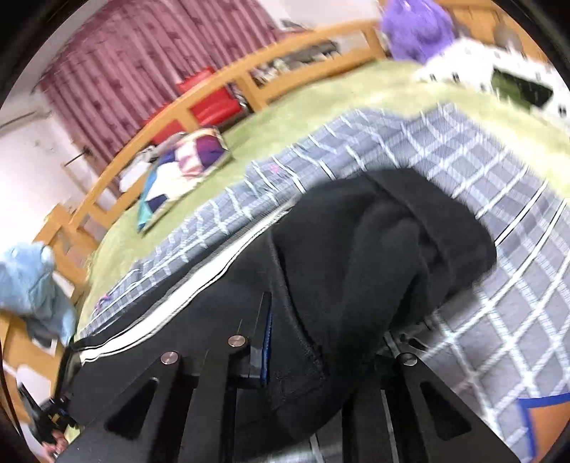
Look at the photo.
camera distance: the point at (245, 92) less than the point at (201, 156)? Write 1 for yes and 0 for no.
=> 0
camera distance: the point at (219, 146) less than the point at (375, 111)? Write 1 for yes and 0 for no.
=> 0
camera distance: the point at (396, 95) less than the point at (331, 90)? Write 1 for yes and 0 for no.
=> 1
distance camera the point at (150, 120)
Report lengths in m.
=> 1.562 m
Estimate, in the real 3D scene, the distance from the point at (396, 95) to the point at (219, 146). Report lengths in m.
=> 0.517 m
The point at (201, 156) and the point at (375, 111): distance in m?
=> 0.463 m
